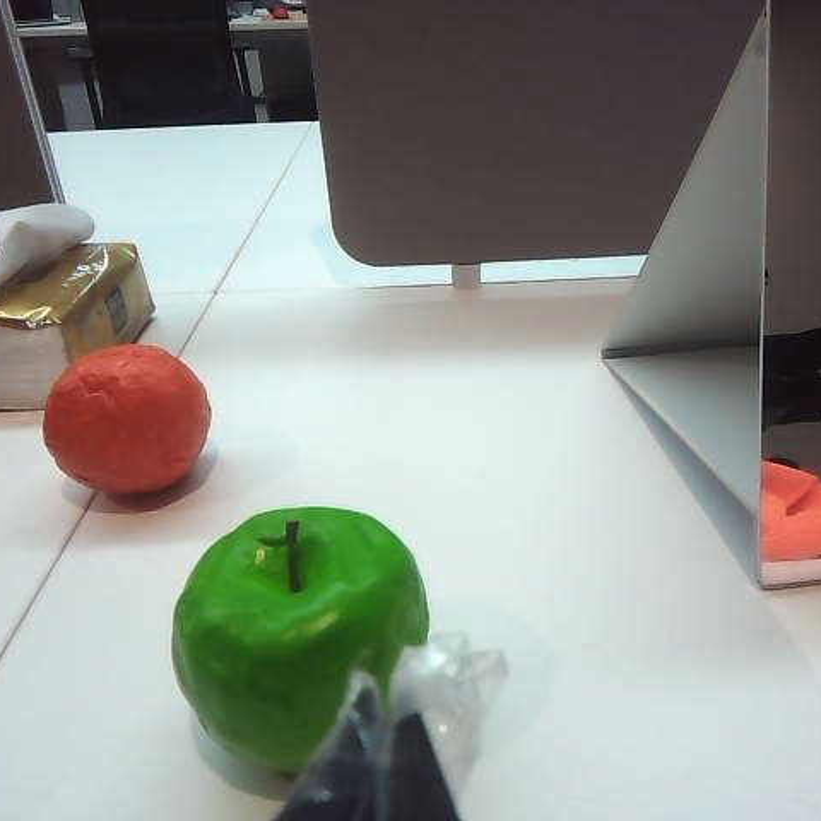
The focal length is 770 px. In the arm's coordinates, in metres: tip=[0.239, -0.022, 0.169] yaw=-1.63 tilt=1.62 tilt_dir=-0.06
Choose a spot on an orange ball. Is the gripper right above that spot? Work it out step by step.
Orange ball: pixel (129, 419)
Going straight down, the gripper lands: below the picture
Error right in the picture ≈ -0.145 m
Error up in the picture ≈ 0.242 m
Picture right, in the arm's axes = (cos(yaw), sin(yaw)) = (cos(-1.63), sin(-1.63)) = (-0.059, -0.998)
Picture up, in the arm's axes = (-sin(yaw), cos(yaw)) = (0.998, -0.059)
Move = error right × picture right + error up × picture up = -0.145 × (-0.059, -0.998) + 0.242 × (0.998, -0.059) = (0.250, 0.130) m
Target = tip + move = (0.239, -0.022) + (0.250, 0.130) = (0.489, 0.108) m
Length of the move = √(0.250² + 0.130²) = 0.282 m
Lined up (within 0.02 m)? 0.282 ≥ 0.02, so no
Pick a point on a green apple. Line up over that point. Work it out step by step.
Green apple: pixel (300, 631)
Going straight down, the gripper lands: below the picture
Error right in the picture ≈ -0.040 m
Error up in the picture ≈ 0.100 m
Picture right, in the arm's axes = (cos(yaw), sin(yaw)) = (cos(-1.63), sin(-1.63)) = (-0.059, -0.998)
Picture up, in the arm's axes = (-sin(yaw), cos(yaw)) = (0.998, -0.059)
Move = error right × picture right + error up × picture up = -0.040 × (-0.059, -0.998) + 0.100 × (0.998, -0.059) = (0.102, 0.034) m
Target = tip + move = (0.239, -0.022) + (0.102, 0.034) = (0.341, 0.012) m
Length of the move = √(0.102² + 0.034²) = 0.108 m
Lined up already (within 0.02 m)? 0.108 ≥ 0.02, so no
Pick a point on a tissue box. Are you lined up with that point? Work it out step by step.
Tissue box: pixel (26, 324)
Going straight down, the gripper lands: below the picture
Error right in the picture ≈ -0.239 m
Error up in the picture ≈ 0.342 m
Picture right, in the arm's axes = (cos(yaw), sin(yaw)) = (cos(-1.63), sin(-1.63)) = (-0.059, -0.998)
Picture up, in the arm's axes = (-sin(yaw), cos(yaw)) = (0.998, -0.059)
Move = error right × picture right + error up × picture up = -0.239 × (-0.059, -0.998) + 0.342 × (0.998, -0.059) = (0.355, 0.218) m
Target = tip + move = (0.239, -0.022) + (0.355, 0.218) = (0.594, 0.196) m
Length of the move = √(0.355² + 0.218²) = 0.417 m
Lined up (within 0.02 m)? 0.417 ≥ 0.02, so no
